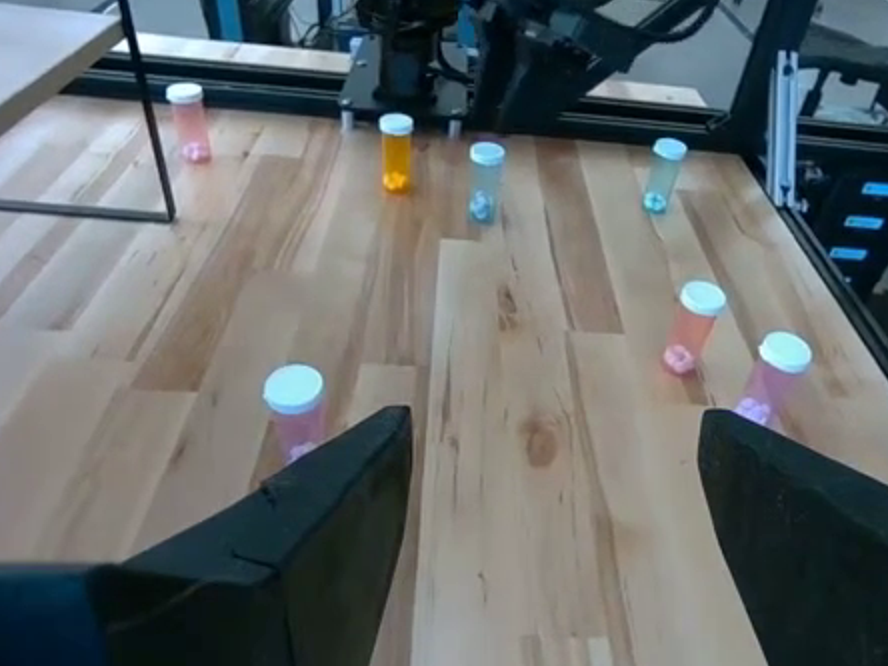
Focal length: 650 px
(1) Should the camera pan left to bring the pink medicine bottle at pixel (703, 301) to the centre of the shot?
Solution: no
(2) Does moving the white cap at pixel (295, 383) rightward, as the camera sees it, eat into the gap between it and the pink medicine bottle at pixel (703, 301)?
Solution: yes
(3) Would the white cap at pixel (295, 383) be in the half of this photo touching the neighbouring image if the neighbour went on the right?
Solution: no
